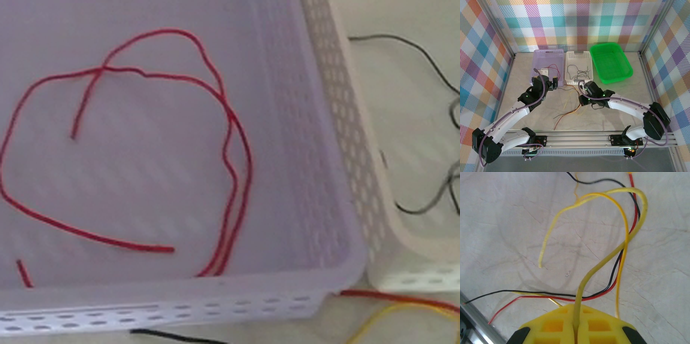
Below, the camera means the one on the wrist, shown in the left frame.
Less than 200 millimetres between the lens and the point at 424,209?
No.

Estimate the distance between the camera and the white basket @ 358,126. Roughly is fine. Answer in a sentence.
It's about 317 millimetres away.

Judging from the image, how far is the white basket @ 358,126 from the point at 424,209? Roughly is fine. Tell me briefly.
88 millimetres or so.

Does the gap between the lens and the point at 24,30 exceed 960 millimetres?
No.

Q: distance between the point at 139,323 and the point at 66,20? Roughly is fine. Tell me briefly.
About 258 millimetres, straight-line.

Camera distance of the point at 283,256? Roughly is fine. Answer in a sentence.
The camera is 357 millimetres from the point at 283,256.

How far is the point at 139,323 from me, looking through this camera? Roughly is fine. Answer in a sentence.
The point at 139,323 sits about 321 millimetres away.

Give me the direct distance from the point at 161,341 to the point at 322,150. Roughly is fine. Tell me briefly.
Looks like 135 millimetres.

